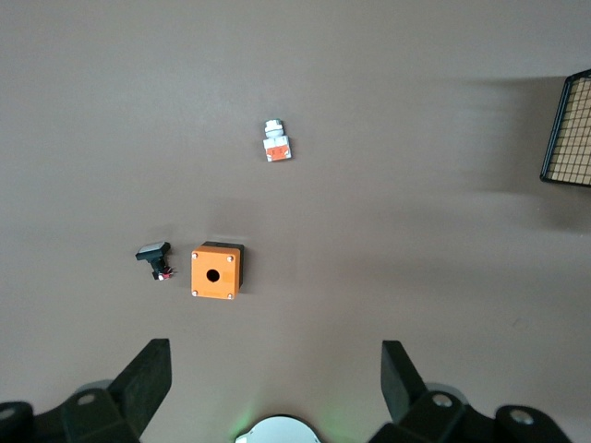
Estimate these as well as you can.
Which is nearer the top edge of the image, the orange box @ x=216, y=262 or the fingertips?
the orange box @ x=216, y=262

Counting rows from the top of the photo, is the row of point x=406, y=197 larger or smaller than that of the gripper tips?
smaller

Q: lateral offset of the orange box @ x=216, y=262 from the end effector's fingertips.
left by 0.120 meters

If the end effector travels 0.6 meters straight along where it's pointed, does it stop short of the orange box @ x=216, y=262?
no

